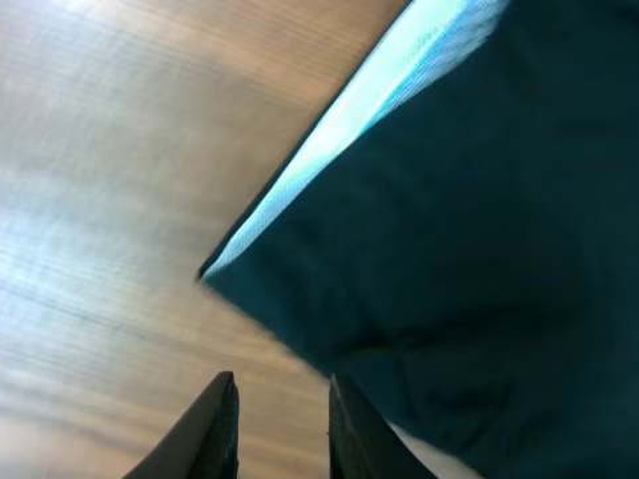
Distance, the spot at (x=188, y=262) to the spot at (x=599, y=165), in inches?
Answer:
It comes to 8.8 in.
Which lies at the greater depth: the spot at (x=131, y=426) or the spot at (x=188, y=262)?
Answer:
The spot at (x=131, y=426) sits farther back.
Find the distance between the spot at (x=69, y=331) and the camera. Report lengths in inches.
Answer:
I'd say 9.2 in.
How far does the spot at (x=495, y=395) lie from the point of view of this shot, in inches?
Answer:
It's 11.4 in away.
